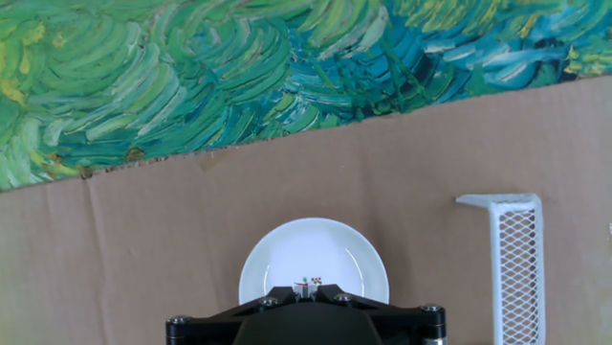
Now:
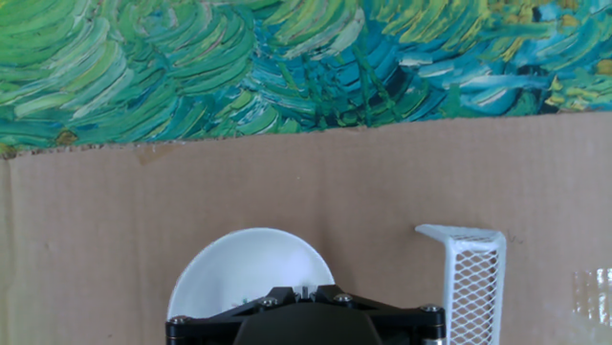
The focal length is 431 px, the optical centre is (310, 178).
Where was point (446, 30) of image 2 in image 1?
[464, 16]
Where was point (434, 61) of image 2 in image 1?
[457, 46]
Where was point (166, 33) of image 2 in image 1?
[211, 50]
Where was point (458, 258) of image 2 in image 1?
[501, 218]
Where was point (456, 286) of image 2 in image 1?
[502, 243]
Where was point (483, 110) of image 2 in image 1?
[507, 85]
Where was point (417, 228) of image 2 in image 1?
[458, 199]
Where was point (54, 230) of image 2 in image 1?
[134, 236]
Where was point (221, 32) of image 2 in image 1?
[259, 43]
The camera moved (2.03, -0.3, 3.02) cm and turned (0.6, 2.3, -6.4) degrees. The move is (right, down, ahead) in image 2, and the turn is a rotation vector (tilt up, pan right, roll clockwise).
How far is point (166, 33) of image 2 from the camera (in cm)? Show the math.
Match in image 1: (211, 50)
Lens distortion: small
Without the rotation = (211, 50) rotated by (-0.6, -2.3, 6.4) degrees = (208, 42)
Parallax in x = 208 - 166 = 42 px
Pixels from centre = 208 - 310 = -102 px
Depth = (focal length * move right - pixels from centre * move ahead) / parallax = (431 * 2.03 - (-102) * 3.02) / 42 = (874.93 - (-308.04)) / 42 = 1182.97 / 42 = 28.2 cm
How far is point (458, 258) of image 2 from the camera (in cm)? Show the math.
Match in image 1: (501, 218)
Lens distortion: small
Without the rotation = (501, 218) rotated by (-0.6, -2.3, 6.4) degrees = (475, 242)
Parallax in x = 475 - 458 = 17 px
Pixels from centre = 475 - 310 = 165 px
Depth = (focal length * move right - pixels from centre * move ahead) / parallax = (431 * 2.03 - 165 * 3.02) / 17 = (874.93 - 498.3) / 17 = 376.63 / 17 = 22.2 cm
